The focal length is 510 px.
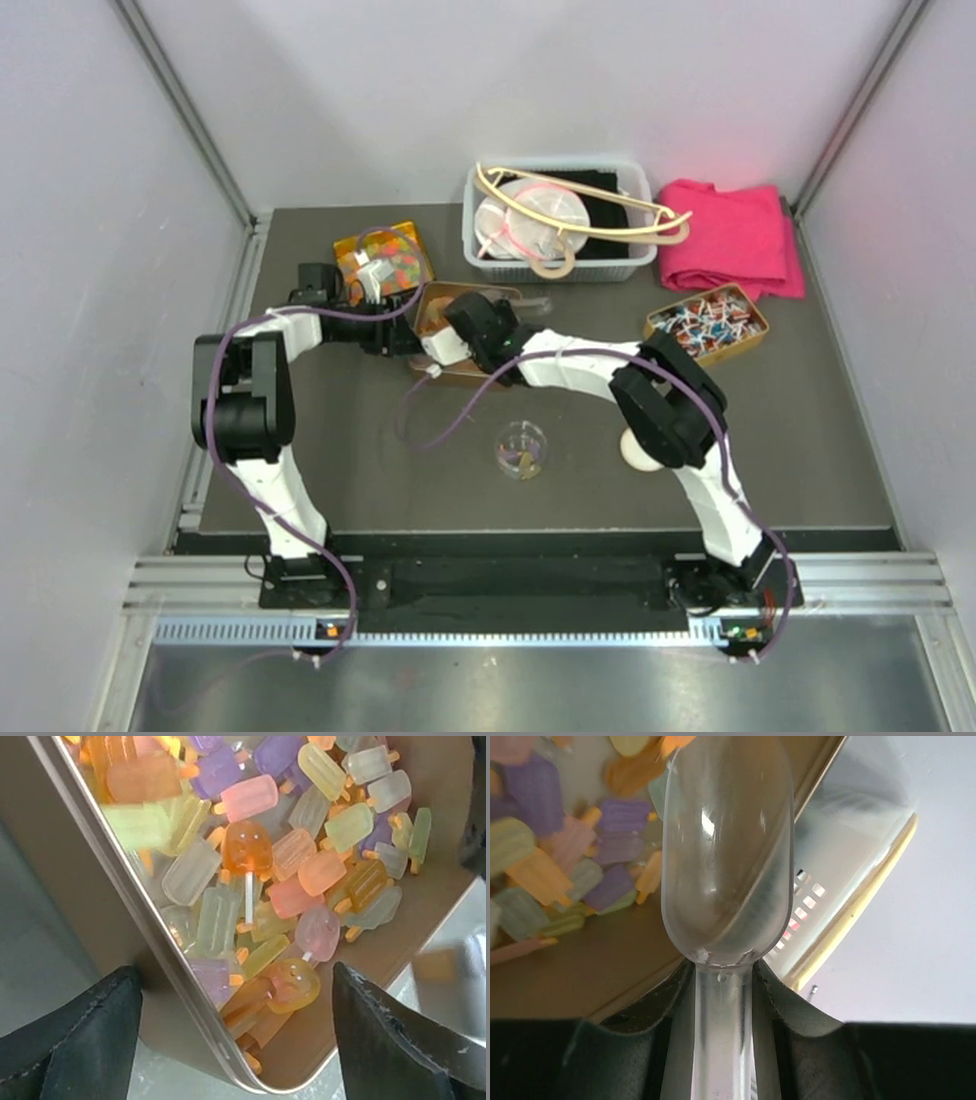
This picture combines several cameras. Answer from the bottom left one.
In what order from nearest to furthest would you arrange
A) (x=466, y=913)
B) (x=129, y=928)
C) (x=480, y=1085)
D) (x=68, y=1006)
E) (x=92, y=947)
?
(x=480, y=1085)
(x=68, y=1006)
(x=129, y=928)
(x=92, y=947)
(x=466, y=913)

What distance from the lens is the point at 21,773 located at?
125mm

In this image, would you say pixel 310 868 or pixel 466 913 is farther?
pixel 466 913

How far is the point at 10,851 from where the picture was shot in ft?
0.505

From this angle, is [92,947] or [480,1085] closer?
[480,1085]

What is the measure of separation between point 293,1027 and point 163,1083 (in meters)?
0.053

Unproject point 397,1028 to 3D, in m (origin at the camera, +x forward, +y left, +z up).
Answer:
(0.097, -0.029, -0.021)

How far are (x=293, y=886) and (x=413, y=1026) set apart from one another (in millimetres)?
121

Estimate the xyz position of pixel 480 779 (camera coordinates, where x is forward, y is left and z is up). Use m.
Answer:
(0.174, -0.081, 0.047)

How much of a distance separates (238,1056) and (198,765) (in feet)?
0.357

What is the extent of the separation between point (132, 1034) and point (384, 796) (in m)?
0.169

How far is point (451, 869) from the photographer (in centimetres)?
24.2

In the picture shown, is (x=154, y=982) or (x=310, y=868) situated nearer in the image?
(x=154, y=982)

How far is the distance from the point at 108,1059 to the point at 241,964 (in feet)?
0.291

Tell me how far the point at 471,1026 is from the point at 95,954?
11.1cm

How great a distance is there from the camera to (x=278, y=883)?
0.687 feet

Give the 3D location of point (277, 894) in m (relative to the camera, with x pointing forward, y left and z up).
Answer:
(0.209, -0.014, 0.010)

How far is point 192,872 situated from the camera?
0.613 ft

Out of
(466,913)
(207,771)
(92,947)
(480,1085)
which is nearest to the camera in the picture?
(480,1085)

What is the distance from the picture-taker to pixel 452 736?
231 mm

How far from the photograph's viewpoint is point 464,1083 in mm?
67

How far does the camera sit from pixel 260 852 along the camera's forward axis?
202 millimetres

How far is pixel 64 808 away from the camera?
0.119 m
